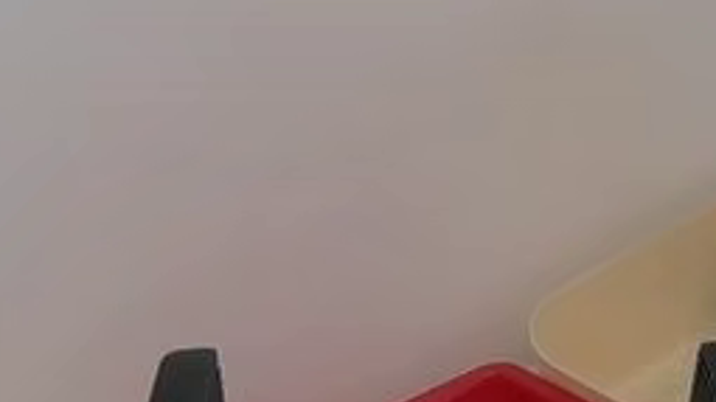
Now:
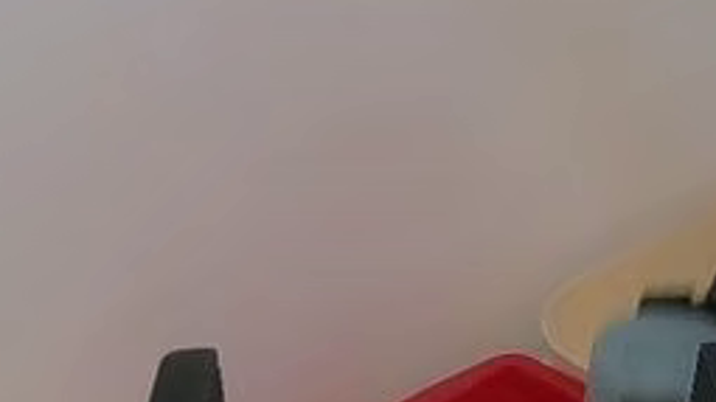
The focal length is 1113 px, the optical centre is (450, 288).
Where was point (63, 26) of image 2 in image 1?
[46, 35]
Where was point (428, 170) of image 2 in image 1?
[415, 178]
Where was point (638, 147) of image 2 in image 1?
[626, 154]
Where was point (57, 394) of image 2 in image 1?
out of view
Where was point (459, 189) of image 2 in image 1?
[446, 197]
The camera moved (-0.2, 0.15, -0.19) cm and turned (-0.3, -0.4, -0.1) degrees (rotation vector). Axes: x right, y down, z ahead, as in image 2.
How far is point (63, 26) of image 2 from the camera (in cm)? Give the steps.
Match in image 1: (46, 35)
Lens distortion: small
Without the rotation = (46, 35) rotated by (0.3, 0.4, 0.1) degrees = (55, 29)
Disparity in x = 55 - 63 = -8 px, too small to triangulate
Depth: about 42.7 cm
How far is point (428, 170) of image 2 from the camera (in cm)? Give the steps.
Match in image 1: (415, 178)
Lens distortion: small
Without the rotation = (415, 178) rotated by (0.3, 0.4, 0.1) degrees = (423, 172)
Disparity in x = 423 - 428 = -5 px, too small to triangulate
Depth: about 56.3 cm
